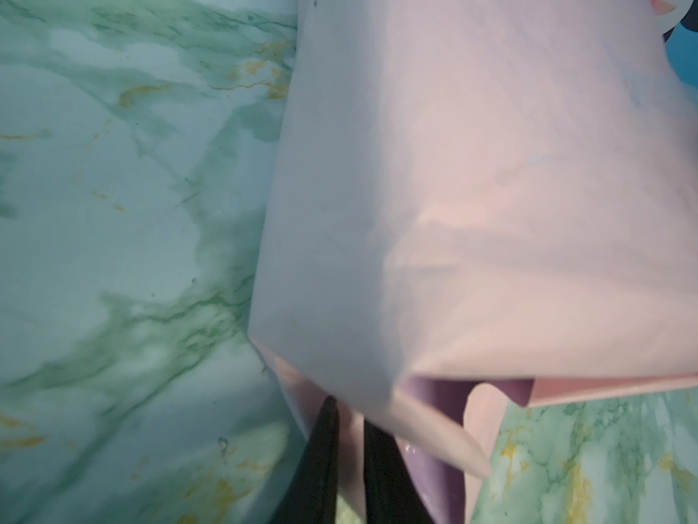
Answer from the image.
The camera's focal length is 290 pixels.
What's the straight distance from the surface at (145, 217) over to the surface at (88, 243)? Reply in plain English.
Answer:
The distance from the surface at (145, 217) to the surface at (88, 243) is 0.015 meters.
What's the straight distance from the surface at (299, 448) over to the surface at (217, 353)? Reply in plain English.
Answer:
The distance from the surface at (299, 448) to the surface at (217, 353) is 0.038 meters.
What's the straight distance from the surface at (232, 250) over to the surface at (295, 447)? Reply in plain English.
Answer:
The distance from the surface at (232, 250) to the surface at (295, 447) is 0.063 meters.
Say the depth of the surface at (217, 353). Reply in plain English.
Answer:
The range from the camera to the surface at (217, 353) is 0.091 meters.
